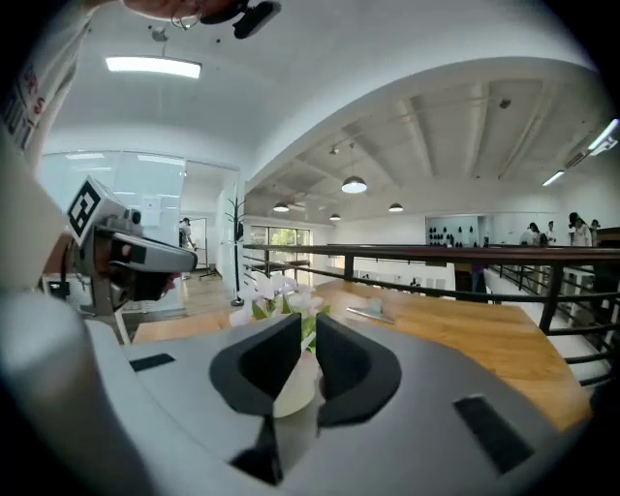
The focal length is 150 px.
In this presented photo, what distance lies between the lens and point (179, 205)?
5.775 ft

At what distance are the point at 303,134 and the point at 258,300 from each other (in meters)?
1.640

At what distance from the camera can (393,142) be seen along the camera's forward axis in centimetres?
316.9

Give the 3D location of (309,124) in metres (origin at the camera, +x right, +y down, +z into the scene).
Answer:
(-0.010, -1.226, 1.239)

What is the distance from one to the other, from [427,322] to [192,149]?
327.9 centimetres

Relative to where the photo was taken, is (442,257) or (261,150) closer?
(442,257)

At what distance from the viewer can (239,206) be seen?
2.297 metres

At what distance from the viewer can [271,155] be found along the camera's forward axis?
1.790 m

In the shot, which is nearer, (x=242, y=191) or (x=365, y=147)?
(x=242, y=191)

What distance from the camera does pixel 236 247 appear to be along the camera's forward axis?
224.3cm

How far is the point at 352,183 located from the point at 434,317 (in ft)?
8.947

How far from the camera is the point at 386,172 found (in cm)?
457.7

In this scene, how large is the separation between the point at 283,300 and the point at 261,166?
2334 millimetres

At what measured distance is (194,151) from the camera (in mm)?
1795

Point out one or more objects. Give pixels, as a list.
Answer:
- black railing (464, 257)
- pot (296, 388)

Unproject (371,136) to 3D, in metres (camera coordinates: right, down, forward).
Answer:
(1.544, -2.770, 3.052)

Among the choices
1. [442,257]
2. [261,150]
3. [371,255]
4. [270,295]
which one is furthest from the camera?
[261,150]

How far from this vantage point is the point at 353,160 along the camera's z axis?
160.22 inches
